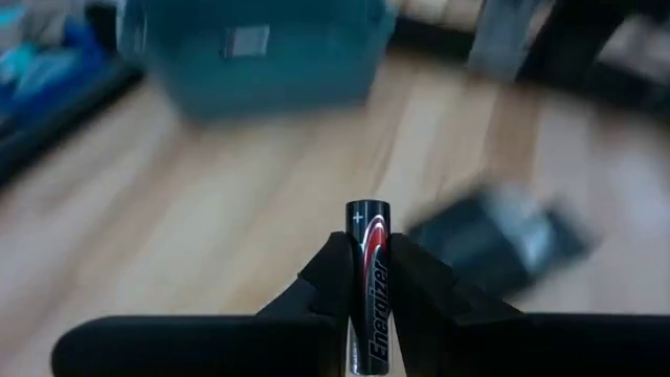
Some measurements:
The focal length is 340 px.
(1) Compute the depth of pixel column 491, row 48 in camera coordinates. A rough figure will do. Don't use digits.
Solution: Thirty-four centimetres
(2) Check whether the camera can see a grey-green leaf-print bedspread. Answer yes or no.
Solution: No
